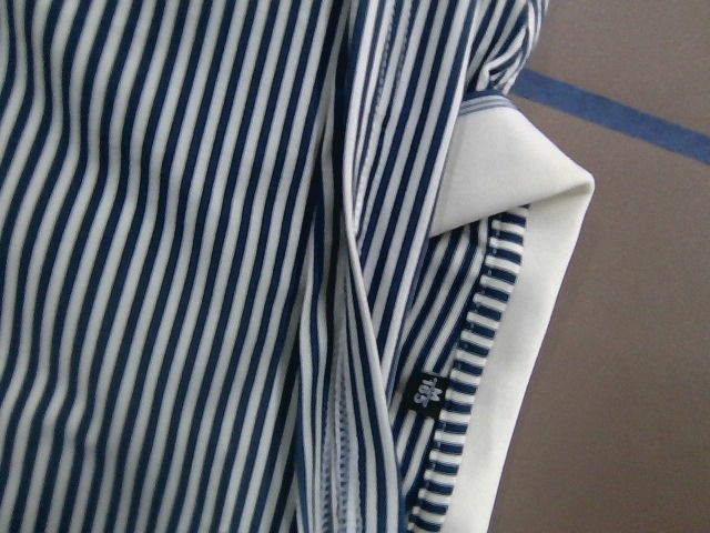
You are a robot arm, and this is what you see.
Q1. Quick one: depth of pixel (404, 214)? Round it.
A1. About 16 centimetres.

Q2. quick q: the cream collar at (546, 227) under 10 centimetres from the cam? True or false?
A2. False.

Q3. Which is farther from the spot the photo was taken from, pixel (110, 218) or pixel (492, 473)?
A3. Pixel (492, 473).

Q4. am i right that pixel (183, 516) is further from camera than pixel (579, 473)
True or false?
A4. False.

